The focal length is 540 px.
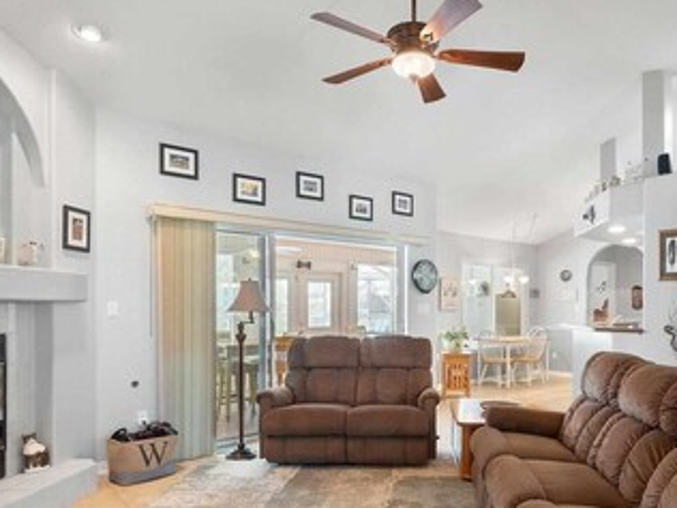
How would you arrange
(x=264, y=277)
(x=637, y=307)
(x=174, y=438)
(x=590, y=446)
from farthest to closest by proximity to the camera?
(x=637, y=307), (x=264, y=277), (x=174, y=438), (x=590, y=446)

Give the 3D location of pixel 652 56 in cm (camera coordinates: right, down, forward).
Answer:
(254, -157, 424)

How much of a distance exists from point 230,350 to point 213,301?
655 millimetres

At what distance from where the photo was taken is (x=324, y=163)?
5.76 meters

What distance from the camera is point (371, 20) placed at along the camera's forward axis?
12.6 feet

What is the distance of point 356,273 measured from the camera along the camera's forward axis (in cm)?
708

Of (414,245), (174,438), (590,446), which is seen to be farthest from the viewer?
(414,245)

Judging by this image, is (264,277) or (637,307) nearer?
(264,277)

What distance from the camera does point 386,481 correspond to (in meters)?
3.69

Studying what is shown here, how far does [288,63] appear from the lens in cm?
428

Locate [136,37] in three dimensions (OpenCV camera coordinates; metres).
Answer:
(-1.24, -1.35, 3.88)

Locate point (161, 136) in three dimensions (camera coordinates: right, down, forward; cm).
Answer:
(-138, -93, 484)

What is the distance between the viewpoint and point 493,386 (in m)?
8.09

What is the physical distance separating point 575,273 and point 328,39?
718 cm

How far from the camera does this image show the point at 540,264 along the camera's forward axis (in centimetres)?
1018

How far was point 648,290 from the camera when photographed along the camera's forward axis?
438 centimetres

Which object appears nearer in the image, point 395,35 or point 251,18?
point 395,35

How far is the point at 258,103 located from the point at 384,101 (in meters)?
1.07

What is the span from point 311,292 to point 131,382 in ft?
9.50

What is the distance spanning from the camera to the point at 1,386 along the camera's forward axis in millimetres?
3690

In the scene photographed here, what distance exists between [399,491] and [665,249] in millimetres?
2946

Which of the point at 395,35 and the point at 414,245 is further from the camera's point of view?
the point at 414,245

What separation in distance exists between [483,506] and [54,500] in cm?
259
